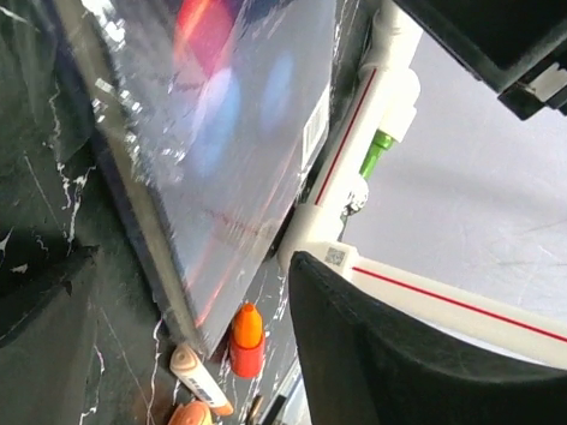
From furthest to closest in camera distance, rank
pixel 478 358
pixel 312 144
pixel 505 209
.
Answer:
pixel 505 209 → pixel 312 144 → pixel 478 358

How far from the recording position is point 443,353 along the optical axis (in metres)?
0.080

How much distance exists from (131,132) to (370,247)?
1.985ft

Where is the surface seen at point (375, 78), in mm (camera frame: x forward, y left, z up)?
(415, -69, 104)

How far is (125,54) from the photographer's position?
10.3 centimetres

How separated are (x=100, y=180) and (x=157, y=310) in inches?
3.19

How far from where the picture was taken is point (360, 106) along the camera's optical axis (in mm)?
404

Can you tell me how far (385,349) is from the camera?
81 mm

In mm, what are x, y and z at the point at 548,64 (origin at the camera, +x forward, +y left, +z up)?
(146, -68, 39)

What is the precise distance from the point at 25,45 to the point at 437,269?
633mm

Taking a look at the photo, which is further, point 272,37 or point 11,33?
point 272,37

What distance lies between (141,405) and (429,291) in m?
0.188

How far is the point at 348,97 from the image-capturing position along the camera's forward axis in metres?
0.424

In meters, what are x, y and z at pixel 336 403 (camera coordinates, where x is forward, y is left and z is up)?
(0.100, -0.009, -0.036)

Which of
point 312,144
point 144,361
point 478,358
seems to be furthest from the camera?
point 312,144

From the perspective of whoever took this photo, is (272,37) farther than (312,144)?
No

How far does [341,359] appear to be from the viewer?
0.097 metres

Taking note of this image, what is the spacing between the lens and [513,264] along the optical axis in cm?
63.8

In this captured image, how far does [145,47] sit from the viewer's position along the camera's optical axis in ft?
0.357

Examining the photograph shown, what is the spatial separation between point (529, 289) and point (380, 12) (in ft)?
1.304

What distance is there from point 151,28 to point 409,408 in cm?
8.8

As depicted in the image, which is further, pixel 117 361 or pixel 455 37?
pixel 117 361

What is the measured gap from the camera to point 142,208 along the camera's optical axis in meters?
0.143
